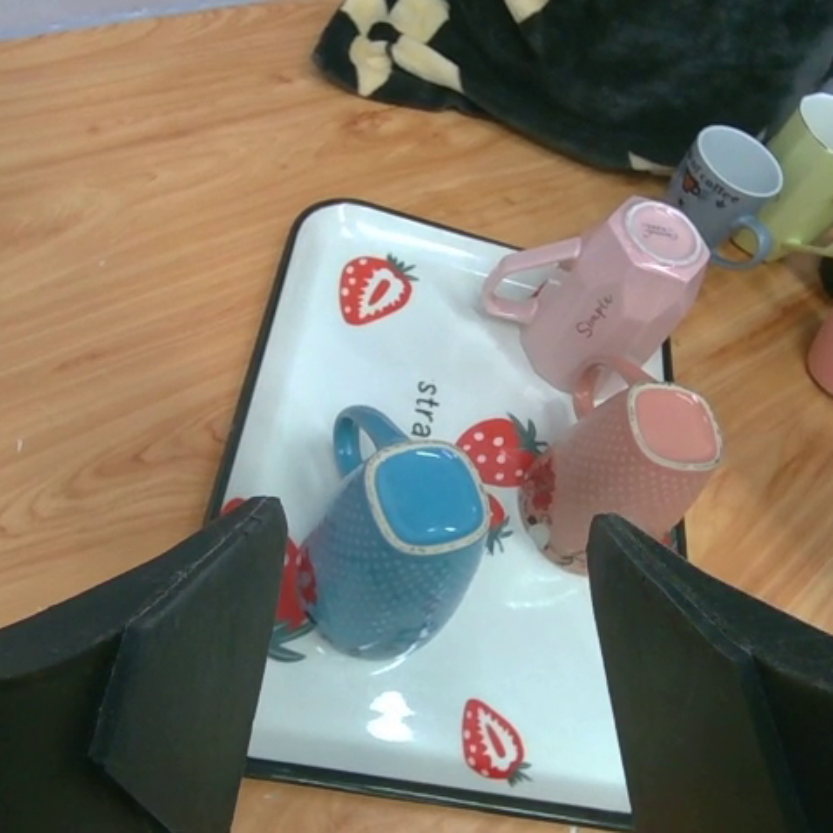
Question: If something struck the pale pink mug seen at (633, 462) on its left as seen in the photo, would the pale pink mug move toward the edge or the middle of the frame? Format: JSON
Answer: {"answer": "the edge"}

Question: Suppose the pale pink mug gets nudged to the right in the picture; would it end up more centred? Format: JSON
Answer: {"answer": "no"}

